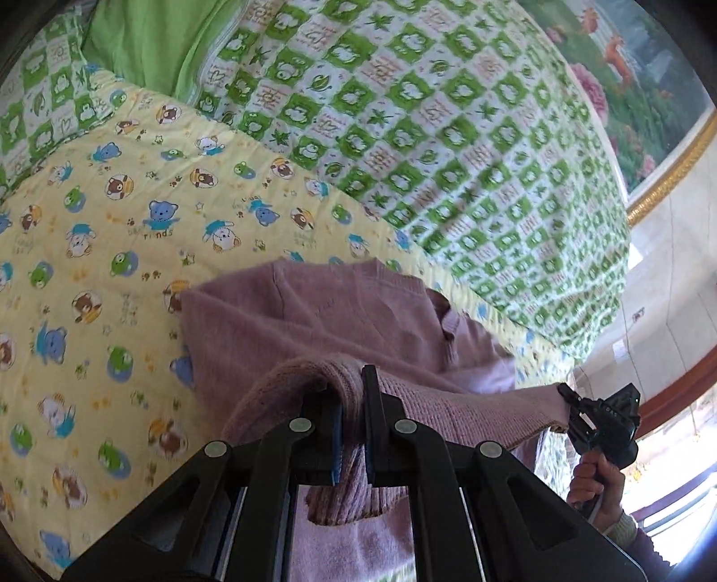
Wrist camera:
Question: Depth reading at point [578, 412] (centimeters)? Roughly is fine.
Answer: 27 centimeters.

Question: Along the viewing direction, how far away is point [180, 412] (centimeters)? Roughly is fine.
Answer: 17 centimeters.

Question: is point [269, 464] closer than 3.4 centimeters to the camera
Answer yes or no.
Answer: No.

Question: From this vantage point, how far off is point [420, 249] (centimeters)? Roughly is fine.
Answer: 41 centimeters.

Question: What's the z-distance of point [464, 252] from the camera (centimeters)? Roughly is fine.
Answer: 43 centimeters.

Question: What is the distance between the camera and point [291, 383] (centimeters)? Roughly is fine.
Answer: 10 centimeters.

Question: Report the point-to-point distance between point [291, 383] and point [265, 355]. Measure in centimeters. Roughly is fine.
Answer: 10 centimeters.

